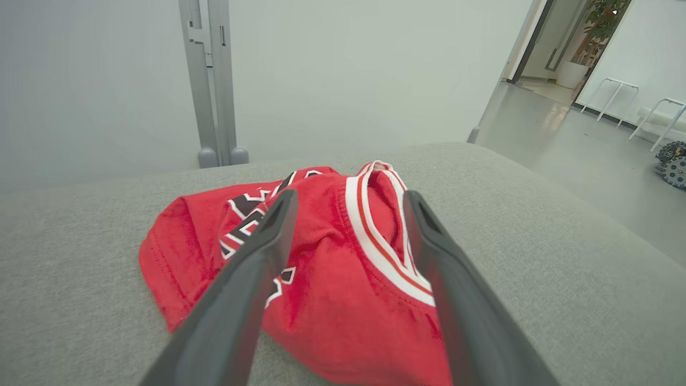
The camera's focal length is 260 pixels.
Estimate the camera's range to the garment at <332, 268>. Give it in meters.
0.16
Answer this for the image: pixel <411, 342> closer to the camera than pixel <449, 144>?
Yes
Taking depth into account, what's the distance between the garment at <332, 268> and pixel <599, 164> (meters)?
3.06
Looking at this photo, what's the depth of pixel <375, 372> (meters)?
0.15
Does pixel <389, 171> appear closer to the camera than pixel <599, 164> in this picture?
Yes
